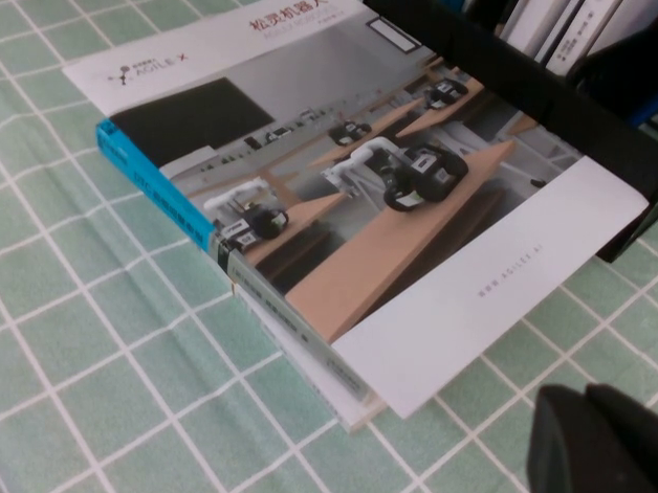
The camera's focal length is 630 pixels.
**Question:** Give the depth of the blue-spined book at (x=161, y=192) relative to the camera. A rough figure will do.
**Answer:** 317 millimeters.

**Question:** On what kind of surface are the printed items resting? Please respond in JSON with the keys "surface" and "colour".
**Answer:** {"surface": "gridded mat or tiled surface", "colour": "green"}

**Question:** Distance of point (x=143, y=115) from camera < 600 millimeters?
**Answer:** Yes.

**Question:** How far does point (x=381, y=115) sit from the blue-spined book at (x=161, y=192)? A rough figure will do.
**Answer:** 131 millimeters.

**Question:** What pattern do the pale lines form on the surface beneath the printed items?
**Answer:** The pale lines form a grid pattern.

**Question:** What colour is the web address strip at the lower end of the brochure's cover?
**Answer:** The strip is white.

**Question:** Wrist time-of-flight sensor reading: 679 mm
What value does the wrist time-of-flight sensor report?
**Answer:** 679 mm

